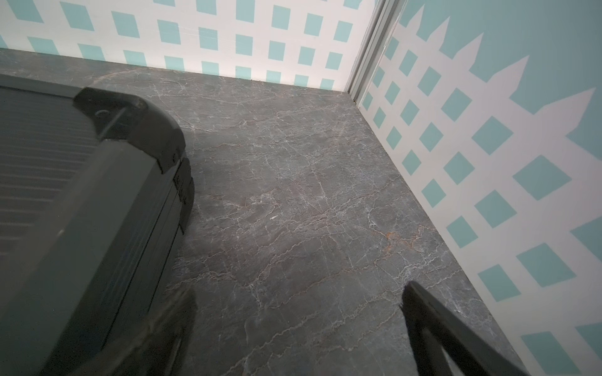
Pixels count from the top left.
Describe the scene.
A dark grey ribbed object sits at the left on a grey surface with pale and reddish veins. Behind it and to the right stand panels with a white lattice fence design on teal, meeting at a corner. Dark, blurry gripper fingers show at the bottom edge.
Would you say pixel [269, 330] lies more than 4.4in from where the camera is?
Yes
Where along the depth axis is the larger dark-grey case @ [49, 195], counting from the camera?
3.4in.
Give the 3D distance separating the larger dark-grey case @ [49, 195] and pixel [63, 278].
1.4in or so.
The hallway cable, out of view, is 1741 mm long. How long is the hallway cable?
The hallway cable is 1741 mm long.
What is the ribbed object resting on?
It is resting on a dark, marble-patterned surface.
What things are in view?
A dark ribbed object, a marbled grey surface, teal and white patterned panels, and two dark gripper fingers are in view.
